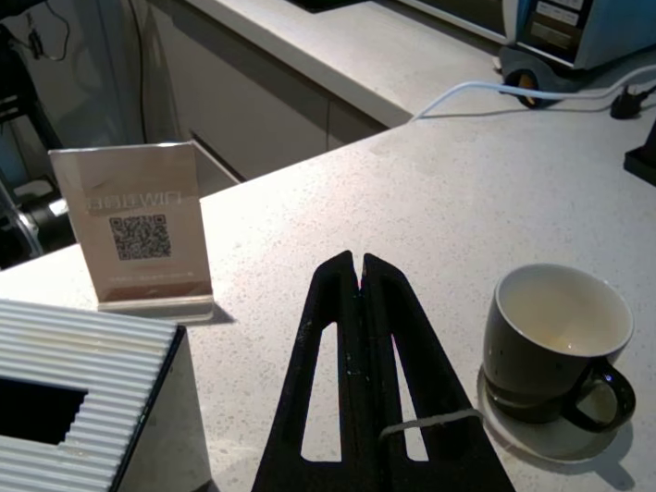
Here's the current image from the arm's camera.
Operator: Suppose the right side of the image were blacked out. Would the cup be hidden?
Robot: Yes
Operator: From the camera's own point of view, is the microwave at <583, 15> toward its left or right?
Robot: Right
